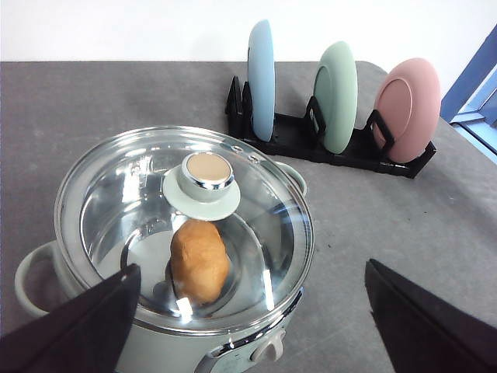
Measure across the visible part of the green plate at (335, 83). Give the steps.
Physical size ≈ 19.5 cm
Edges: (335, 43), (335, 153)
Apparent size = 153 − 43 = 110 px
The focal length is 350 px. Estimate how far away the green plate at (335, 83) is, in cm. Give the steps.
Distance from the camera = focal length × physical size ÷ apparent size = 350 × 19.5 ÷ 110 = 62.0 cm
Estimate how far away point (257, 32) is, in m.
0.560
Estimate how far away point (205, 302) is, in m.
0.360
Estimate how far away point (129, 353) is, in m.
0.297
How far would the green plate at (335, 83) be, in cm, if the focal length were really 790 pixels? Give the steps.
Distance from the camera = focal length × physical size ÷ apparent size = 790 × 19.5 ÷ 110 = 140.0 cm
